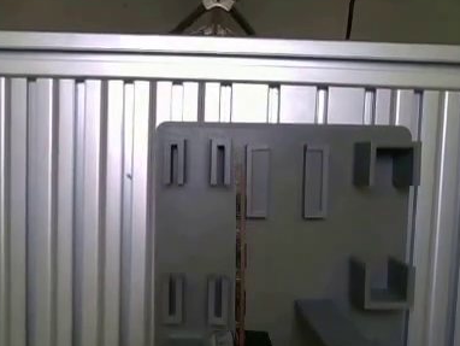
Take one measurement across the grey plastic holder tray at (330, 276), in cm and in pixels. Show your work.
Physical span ≈ 20.5 cm
Opposite edges: (156, 253), (406, 257)
Span in the image = sqrt((406 - 156)^2 + (257 - 253)^2) = 250 px
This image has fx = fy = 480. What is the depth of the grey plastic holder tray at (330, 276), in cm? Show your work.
Depth = focal length * physical span / span in the image = 480 * 20.5 / 250 = 39.4 cm
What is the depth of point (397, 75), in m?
0.385
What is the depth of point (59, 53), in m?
0.388
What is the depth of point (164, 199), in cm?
38.3
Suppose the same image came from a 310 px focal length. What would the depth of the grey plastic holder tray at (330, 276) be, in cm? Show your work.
Depth = focal length * physical span / span in the image = 310 * 20.5 / 250 = 25.4 cm
